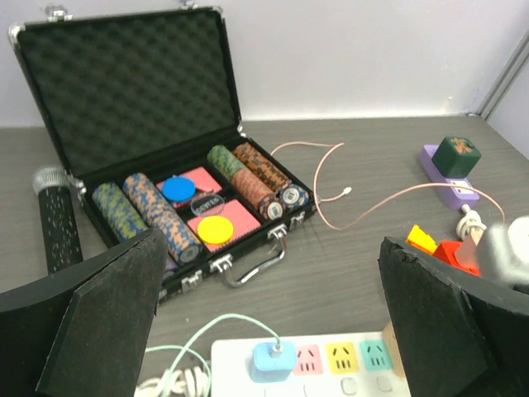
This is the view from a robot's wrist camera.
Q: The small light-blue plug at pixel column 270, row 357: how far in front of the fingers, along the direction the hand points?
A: about 2 cm
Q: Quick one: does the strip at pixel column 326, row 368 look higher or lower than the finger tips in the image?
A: lower
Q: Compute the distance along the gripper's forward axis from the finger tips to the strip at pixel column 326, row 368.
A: about 3 cm
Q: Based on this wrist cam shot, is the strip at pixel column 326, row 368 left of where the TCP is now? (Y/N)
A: N
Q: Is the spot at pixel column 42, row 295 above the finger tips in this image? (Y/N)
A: N
